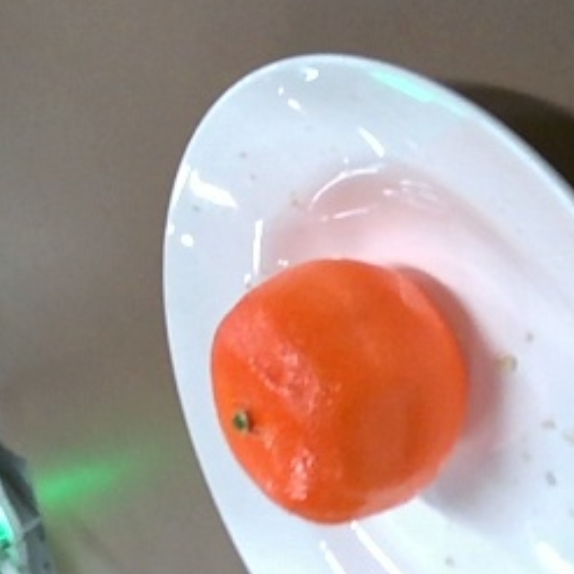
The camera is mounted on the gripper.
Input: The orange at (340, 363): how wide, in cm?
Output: 7
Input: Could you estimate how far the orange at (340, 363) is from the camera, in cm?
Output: 22
